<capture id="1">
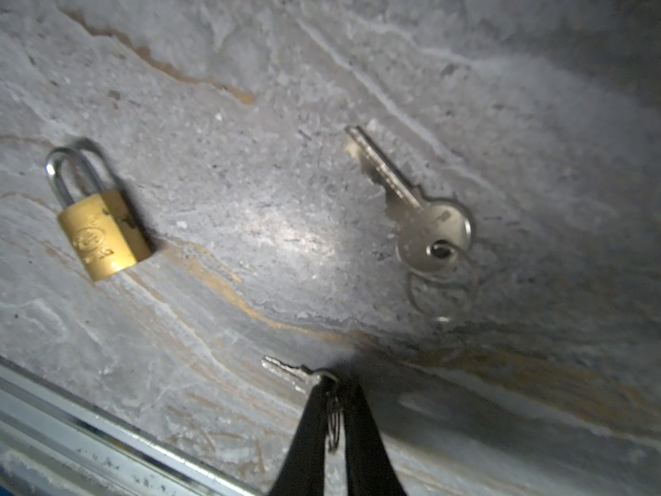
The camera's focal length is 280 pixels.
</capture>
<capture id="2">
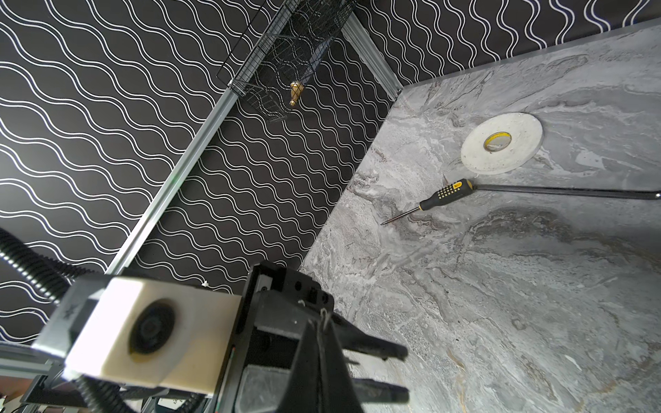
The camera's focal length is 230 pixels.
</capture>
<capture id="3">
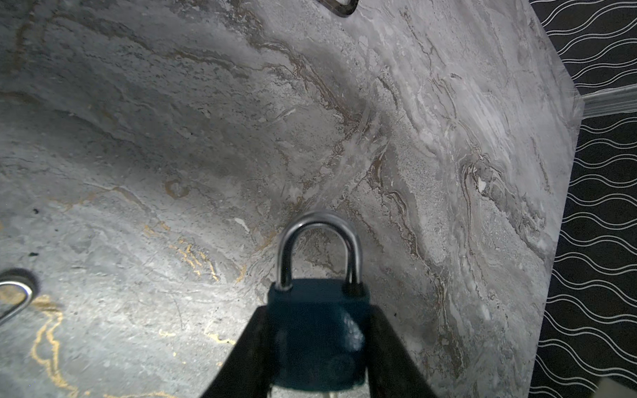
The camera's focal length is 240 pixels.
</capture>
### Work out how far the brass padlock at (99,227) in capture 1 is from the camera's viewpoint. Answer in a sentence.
Looking through the camera, the brass padlock at (99,227) in capture 1 is about 9.3 cm away.

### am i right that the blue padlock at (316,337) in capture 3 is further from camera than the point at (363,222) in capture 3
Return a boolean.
false

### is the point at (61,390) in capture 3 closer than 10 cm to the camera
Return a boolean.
false

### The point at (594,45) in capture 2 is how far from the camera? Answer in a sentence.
The z-distance from the camera to the point at (594,45) in capture 2 is 38.2 cm.

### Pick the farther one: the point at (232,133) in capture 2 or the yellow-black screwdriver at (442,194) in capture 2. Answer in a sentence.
Between the point at (232,133) in capture 2 and the yellow-black screwdriver at (442,194) in capture 2, the greater distance from the camera belongs to the point at (232,133) in capture 2.

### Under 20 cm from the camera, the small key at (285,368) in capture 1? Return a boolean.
true

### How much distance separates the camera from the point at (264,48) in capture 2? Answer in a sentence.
The distance between the camera and the point at (264,48) in capture 2 comes out to 55.9 cm.

